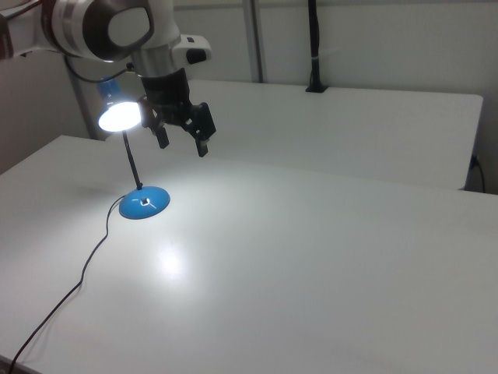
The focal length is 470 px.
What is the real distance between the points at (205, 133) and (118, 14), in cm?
25.1
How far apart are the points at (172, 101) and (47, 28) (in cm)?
21.4
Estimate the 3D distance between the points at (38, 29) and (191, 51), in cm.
22.6
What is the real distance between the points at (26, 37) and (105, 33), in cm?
13.0
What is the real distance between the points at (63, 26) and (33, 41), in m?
0.07
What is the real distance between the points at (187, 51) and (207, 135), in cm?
14.6
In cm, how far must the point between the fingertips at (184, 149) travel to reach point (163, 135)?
4.9
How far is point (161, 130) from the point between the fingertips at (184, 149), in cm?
5.6
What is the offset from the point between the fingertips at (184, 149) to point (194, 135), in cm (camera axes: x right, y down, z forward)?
2.6, -2.0, -5.8
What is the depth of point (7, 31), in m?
0.65
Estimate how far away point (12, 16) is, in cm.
65.4
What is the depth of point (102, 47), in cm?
64.5
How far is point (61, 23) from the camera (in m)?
0.66
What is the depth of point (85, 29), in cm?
63.0
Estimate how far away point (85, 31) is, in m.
0.63
